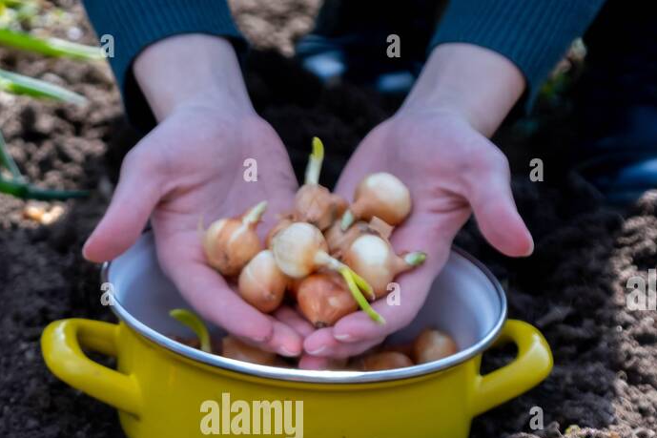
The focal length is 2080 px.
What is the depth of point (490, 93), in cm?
114.2
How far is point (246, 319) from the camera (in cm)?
108.7
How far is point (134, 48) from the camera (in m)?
1.16
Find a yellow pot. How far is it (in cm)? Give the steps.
Location: (287, 398)
Endpoints: (45, 361), (540, 380)
Span in the image = √((540 - 45)² + (380 - 361)²) = 495 px
Actual span ≈ 25.5 cm
Depth = focal length · actual span / span in the image = 2080 · 25.5 / 495 = 107.2 cm
